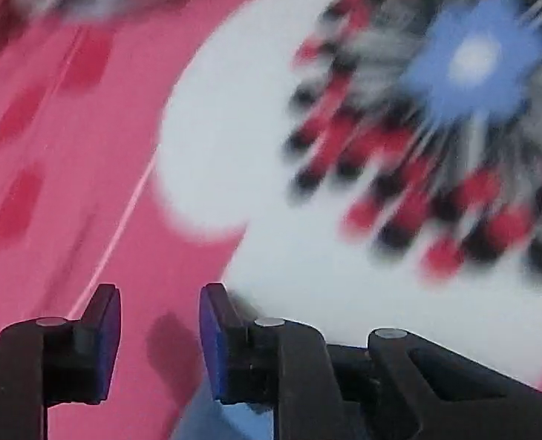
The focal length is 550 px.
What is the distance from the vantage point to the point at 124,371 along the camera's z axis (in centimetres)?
16.9

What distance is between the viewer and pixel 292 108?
0.172 meters

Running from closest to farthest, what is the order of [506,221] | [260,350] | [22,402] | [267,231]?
1. [22,402]
2. [260,350]
3. [506,221]
4. [267,231]

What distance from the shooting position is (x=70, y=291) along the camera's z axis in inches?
7.95

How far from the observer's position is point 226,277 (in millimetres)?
162

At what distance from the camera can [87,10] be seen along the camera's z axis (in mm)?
263

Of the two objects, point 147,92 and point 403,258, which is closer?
point 403,258

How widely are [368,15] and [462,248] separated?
0.084 m

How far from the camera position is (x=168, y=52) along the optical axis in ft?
0.735

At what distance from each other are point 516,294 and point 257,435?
0.066 metres

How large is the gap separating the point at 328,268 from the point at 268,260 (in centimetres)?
2.0

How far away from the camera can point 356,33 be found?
0.549ft

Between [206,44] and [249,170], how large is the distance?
0.224ft

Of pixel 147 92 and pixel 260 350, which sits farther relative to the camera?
pixel 147 92

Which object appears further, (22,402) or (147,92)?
(147,92)

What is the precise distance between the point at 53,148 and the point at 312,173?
15.2cm

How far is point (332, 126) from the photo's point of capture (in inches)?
6.32

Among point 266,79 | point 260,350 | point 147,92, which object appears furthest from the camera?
point 147,92

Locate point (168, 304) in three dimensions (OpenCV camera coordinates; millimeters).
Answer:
(-31, 27, 170)

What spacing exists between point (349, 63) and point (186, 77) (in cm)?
7.3

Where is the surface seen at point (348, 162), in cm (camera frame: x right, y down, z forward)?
(2.2, -1.6, 15.3)

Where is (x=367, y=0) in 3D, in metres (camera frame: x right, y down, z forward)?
(0.034, -0.070, 0.169)

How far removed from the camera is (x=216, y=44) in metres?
0.207
